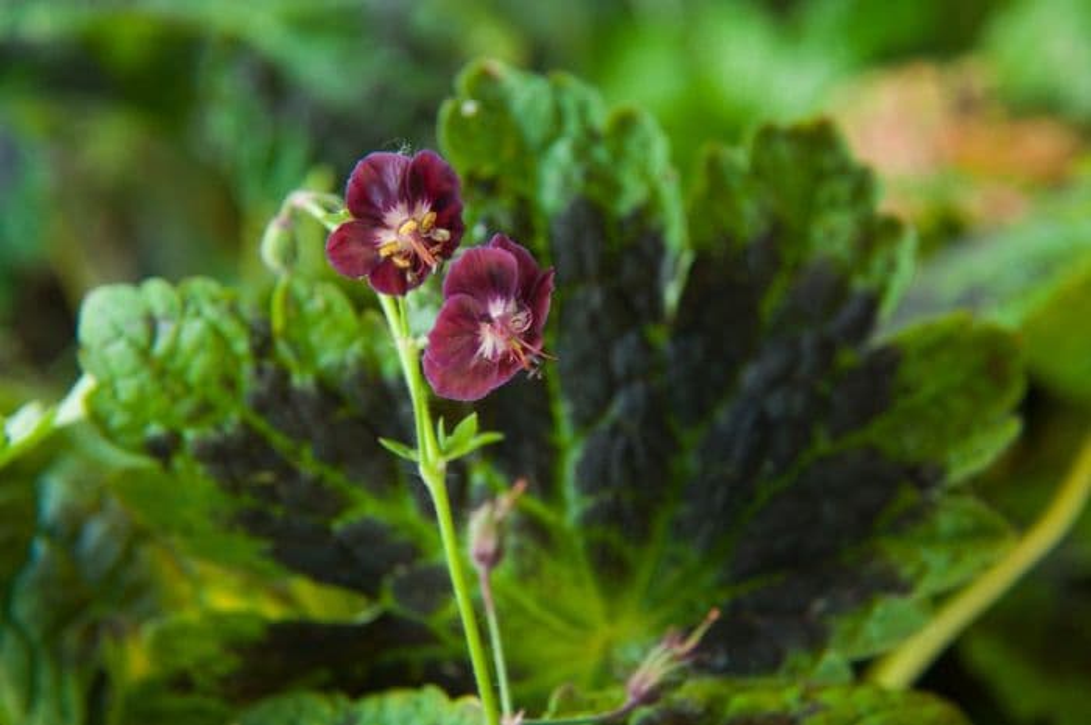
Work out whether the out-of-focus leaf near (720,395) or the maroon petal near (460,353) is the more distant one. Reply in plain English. Comparing how far the out-of-focus leaf near (720,395) and the maroon petal near (460,353) are from the camera, the farther is the out-of-focus leaf.
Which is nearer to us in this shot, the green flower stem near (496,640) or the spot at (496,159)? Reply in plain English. Between the green flower stem near (496,640) and the spot at (496,159), the one that comes first in depth is the green flower stem near (496,640).
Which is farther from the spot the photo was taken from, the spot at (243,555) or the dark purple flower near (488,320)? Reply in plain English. Of the spot at (243,555) and the dark purple flower near (488,320), the one with the larger depth is the spot at (243,555).
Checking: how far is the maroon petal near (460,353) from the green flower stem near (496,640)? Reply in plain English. In the real scene, the maroon petal near (460,353) and the green flower stem near (496,640) are separated by 4.7 centimeters, point to point.
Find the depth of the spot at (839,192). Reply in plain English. In this image, the depth of the spot at (839,192) is roughly 37.0 centimeters.
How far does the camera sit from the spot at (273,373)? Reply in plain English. Measured from the camera, the spot at (273,373) is 33.9 centimeters away.
